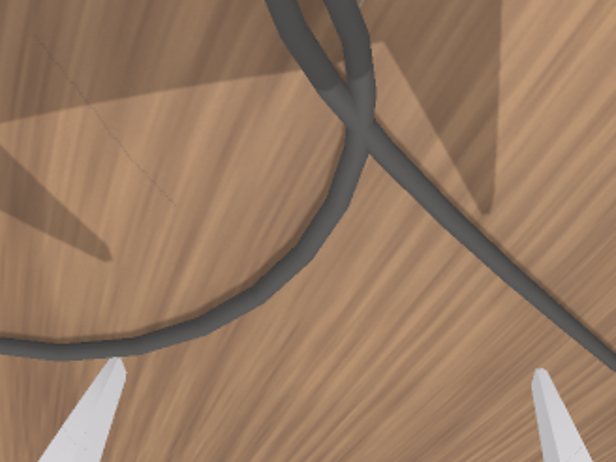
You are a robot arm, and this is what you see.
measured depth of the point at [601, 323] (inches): 7.2
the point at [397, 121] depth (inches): 5.0
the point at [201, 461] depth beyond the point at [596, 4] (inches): 5.1
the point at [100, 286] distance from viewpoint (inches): 6.2
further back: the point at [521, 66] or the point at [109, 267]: point at [109, 267]
